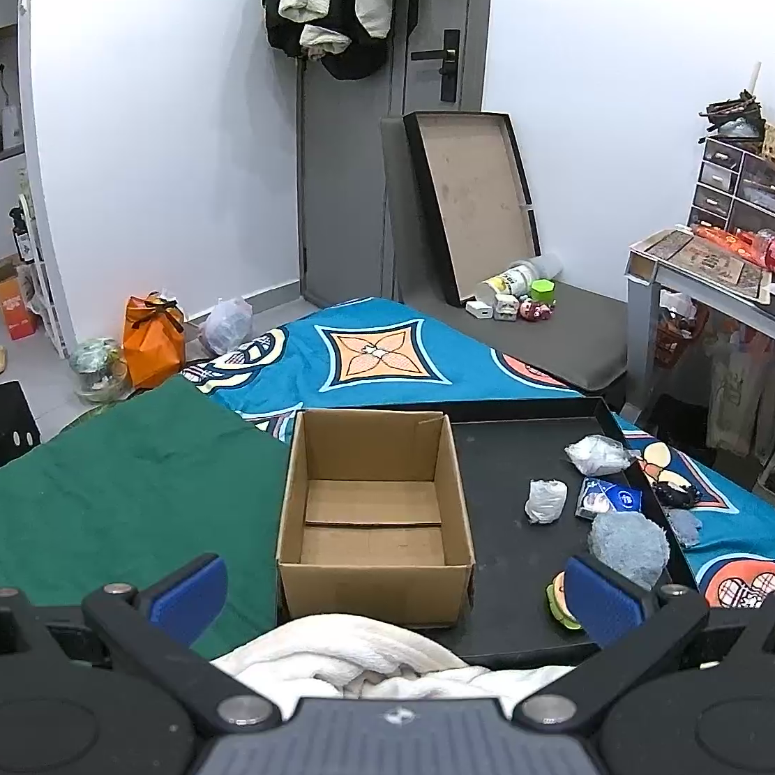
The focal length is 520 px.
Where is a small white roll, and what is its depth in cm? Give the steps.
Location: (545, 500)
Endpoints: (542, 525), (548, 480)
Size in pixels = sqrt((548 - 542)^2 + (525 - 480)^2) = 45 px
Physical size: about 4.9 cm
Distance from the camera = focal length * physical size / size in pixels = 520 * 4.9 / 45 = 56.6 cm
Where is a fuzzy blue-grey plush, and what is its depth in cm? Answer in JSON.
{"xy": [627, 546], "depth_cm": 44.4}
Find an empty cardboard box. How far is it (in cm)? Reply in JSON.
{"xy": [376, 510], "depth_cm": 54.7}
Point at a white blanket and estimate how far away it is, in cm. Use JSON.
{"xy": [348, 656], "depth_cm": 33.7}
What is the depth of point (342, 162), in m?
1.552
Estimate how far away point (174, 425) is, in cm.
66.8
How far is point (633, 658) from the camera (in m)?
0.068
